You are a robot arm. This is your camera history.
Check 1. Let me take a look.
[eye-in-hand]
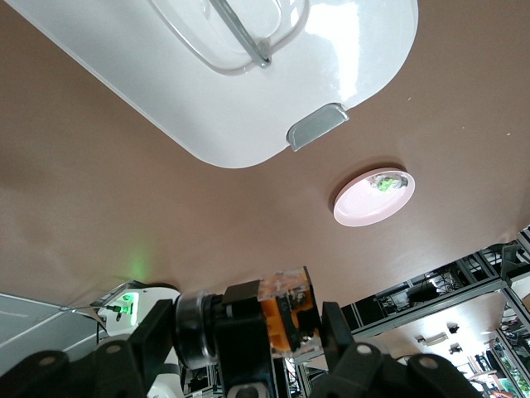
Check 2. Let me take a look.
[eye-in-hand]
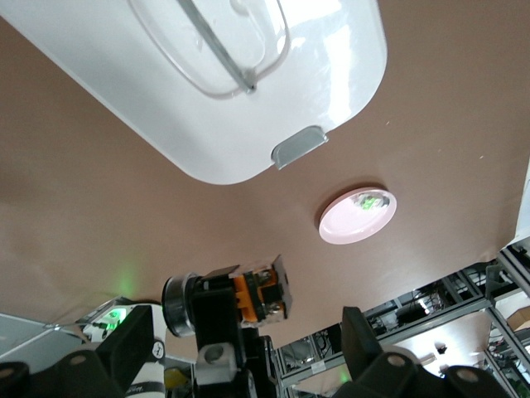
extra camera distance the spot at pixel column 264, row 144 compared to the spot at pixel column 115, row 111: 61 mm.
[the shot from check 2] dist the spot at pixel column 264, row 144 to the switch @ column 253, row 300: 179 mm.
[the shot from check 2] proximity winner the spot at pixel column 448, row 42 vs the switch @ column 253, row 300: The switch @ column 253, row 300.
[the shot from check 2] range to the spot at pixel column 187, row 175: 544 mm.
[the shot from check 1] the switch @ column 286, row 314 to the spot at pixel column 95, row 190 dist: 489 mm.
